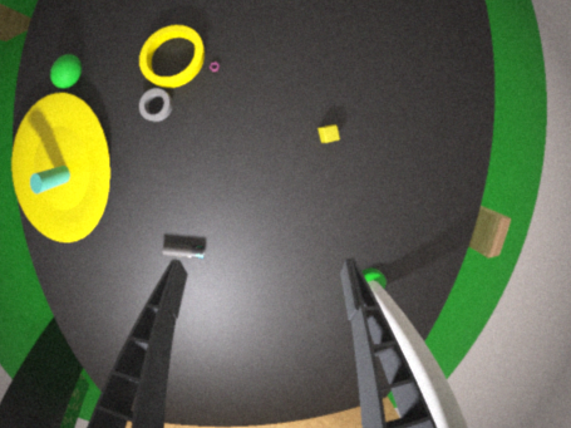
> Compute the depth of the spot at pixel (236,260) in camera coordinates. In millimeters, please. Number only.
402
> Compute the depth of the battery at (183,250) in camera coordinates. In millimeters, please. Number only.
356
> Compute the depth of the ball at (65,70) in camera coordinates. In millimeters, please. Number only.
195
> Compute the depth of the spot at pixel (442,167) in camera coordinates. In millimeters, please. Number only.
436
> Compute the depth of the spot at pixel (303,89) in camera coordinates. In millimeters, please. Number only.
334
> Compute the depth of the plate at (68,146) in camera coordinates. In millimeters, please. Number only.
268
